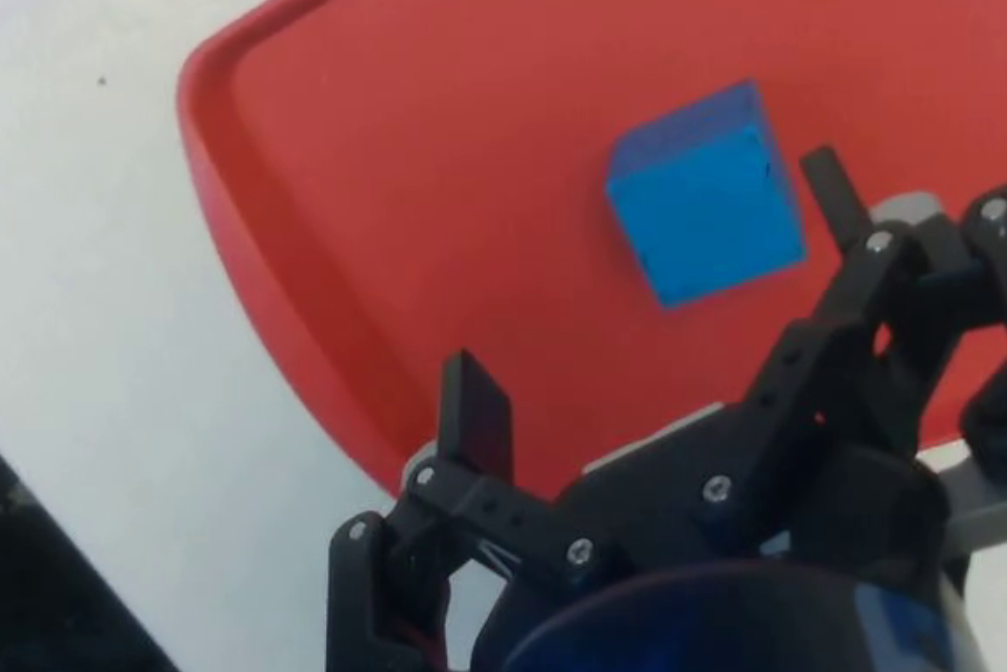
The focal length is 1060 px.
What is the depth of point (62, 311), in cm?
46.6
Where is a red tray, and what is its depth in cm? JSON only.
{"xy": [397, 142], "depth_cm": 39.2}
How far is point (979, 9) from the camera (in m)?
0.34
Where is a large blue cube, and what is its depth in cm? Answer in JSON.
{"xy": [702, 195], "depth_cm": 33.3}
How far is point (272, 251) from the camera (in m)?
0.40
